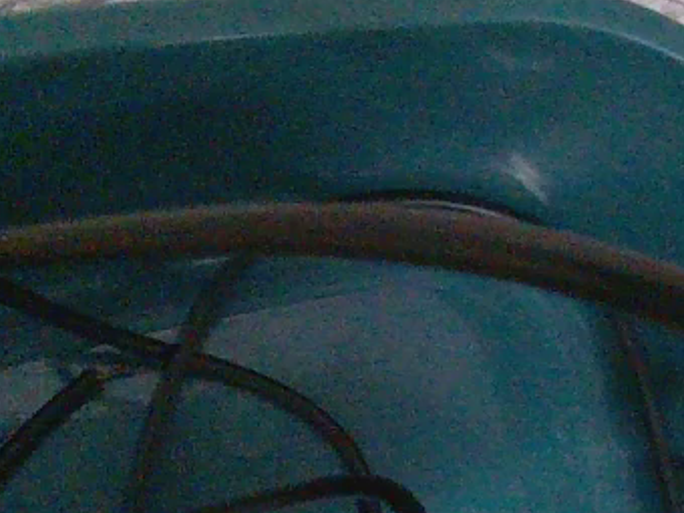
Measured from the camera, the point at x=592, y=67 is 0.103 metres away.
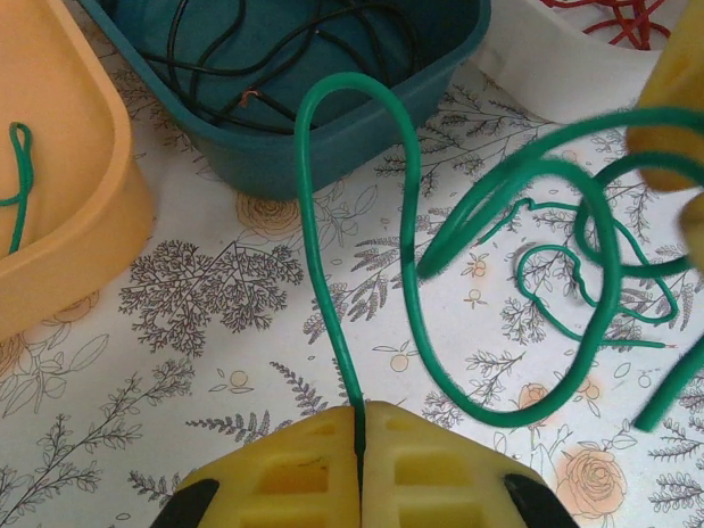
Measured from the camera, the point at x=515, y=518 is 0.054 metres away.
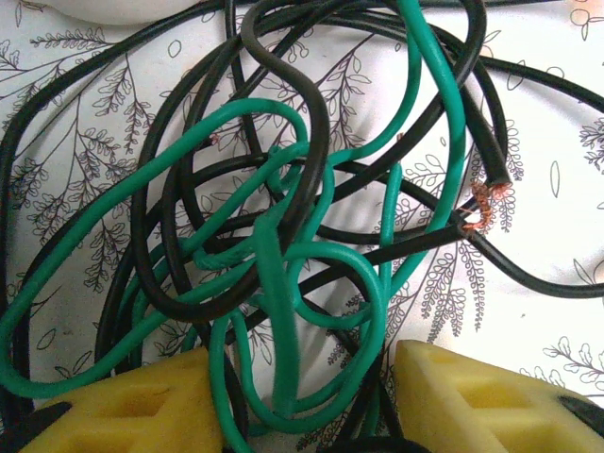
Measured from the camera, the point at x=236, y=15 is 0.119 metres away.
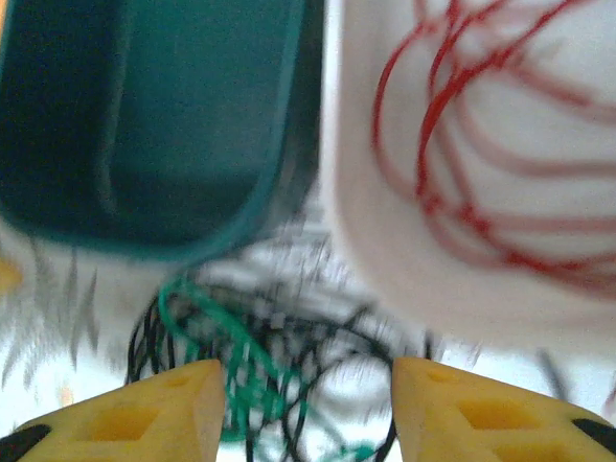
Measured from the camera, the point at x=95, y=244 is 0.172 metres away.
